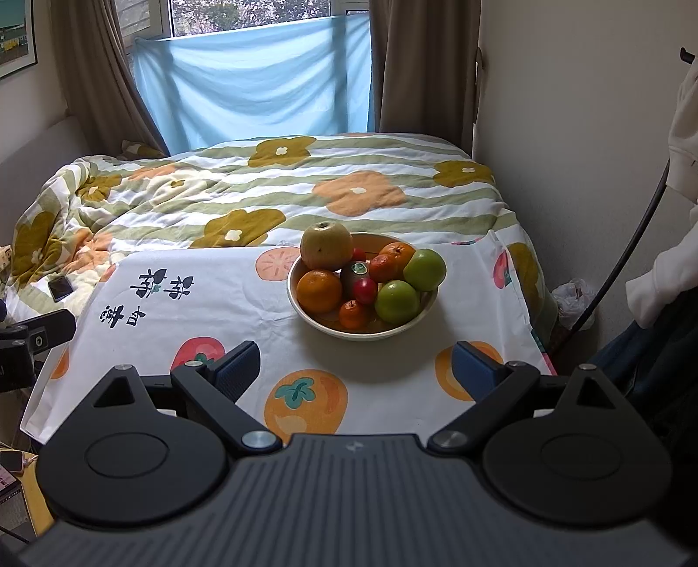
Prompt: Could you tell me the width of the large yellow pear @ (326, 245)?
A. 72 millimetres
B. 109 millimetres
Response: A. 72 millimetres

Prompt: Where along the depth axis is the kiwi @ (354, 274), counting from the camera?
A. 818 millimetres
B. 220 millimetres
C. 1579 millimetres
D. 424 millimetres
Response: D. 424 millimetres

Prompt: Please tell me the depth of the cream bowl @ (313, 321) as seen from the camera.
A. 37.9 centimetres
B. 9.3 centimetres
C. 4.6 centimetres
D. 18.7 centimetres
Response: A. 37.9 centimetres

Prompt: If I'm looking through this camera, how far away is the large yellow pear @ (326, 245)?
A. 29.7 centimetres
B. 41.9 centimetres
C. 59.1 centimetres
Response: B. 41.9 centimetres

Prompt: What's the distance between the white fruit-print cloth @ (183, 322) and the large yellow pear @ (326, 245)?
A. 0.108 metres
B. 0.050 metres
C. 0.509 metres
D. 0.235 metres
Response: D. 0.235 metres

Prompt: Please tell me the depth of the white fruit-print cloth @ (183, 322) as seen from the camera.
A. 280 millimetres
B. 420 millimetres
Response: B. 420 millimetres

